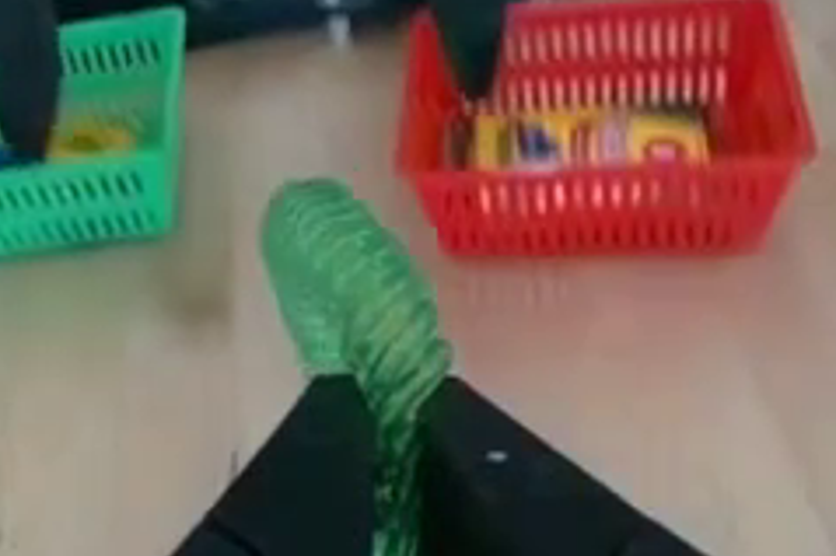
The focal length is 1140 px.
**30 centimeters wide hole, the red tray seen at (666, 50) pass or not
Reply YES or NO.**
YES.

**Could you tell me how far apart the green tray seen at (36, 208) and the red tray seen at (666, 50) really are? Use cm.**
28.6 centimeters.

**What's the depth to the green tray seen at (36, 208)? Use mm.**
500 millimeters.

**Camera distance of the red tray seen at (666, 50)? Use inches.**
19.7 inches.

